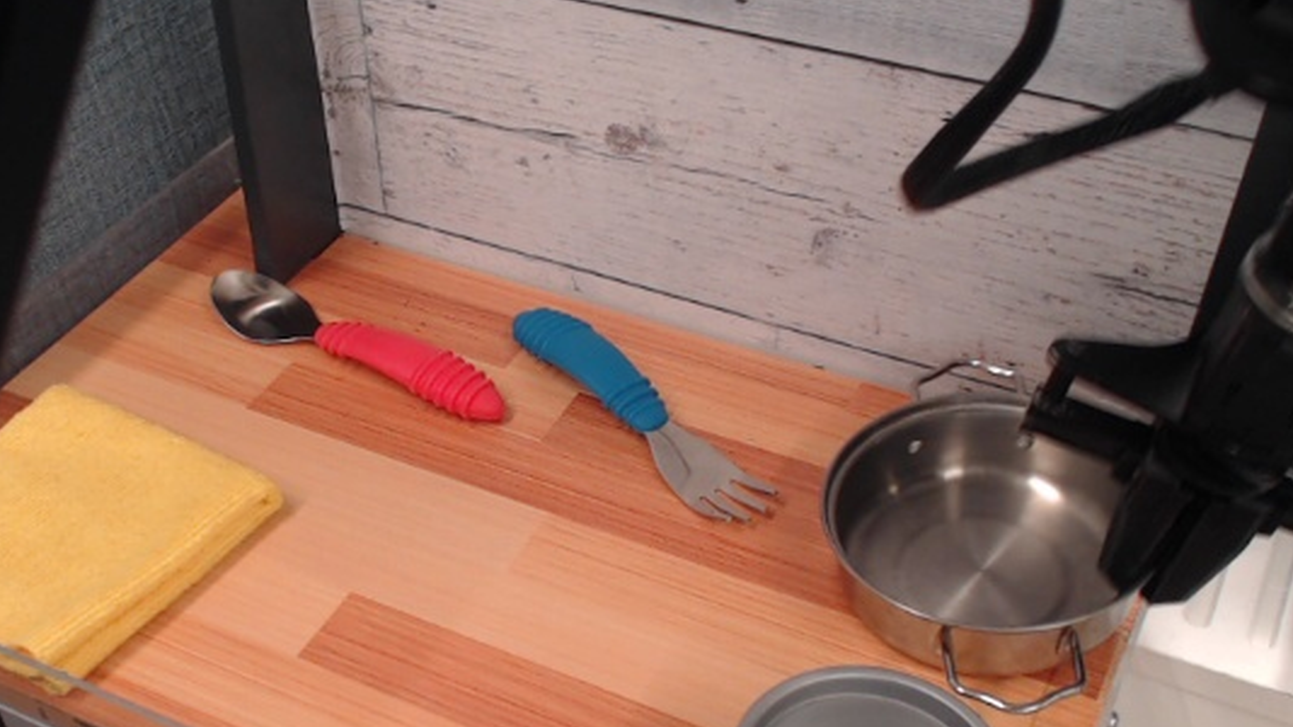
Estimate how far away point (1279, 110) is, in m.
0.262
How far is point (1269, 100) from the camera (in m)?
0.259
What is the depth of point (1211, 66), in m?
0.266
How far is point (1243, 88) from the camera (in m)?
0.262
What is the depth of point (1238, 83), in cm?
26.3
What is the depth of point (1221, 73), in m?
0.265
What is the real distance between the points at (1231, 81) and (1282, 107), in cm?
1.0
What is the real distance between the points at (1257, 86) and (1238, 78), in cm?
0.4
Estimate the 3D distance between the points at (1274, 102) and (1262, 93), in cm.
0.3
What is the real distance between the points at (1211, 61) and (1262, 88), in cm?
1.0
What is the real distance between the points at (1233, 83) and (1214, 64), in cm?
0.5
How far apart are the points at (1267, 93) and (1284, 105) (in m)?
0.004
